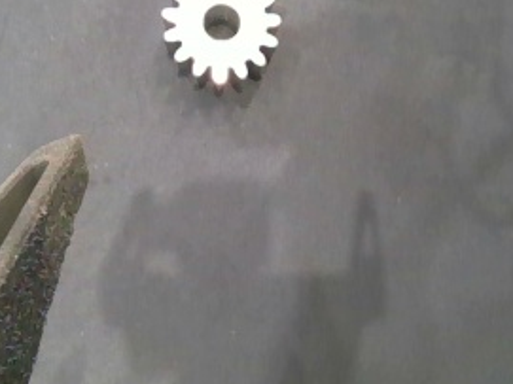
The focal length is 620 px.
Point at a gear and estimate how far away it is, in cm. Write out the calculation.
Location: (218, 17)
Opposite edges: (169, 43), (271, 3)
Size in the image = √((271 - 169)² + (43 - 3)²) = 110 px
Real size ≈ 4.7 cm
Depth = focal length × real size / size in the image = 620 × 4.7 / 110 = 26.5 cm
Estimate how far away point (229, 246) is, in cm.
29.0
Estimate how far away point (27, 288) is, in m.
0.10
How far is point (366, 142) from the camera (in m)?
0.30
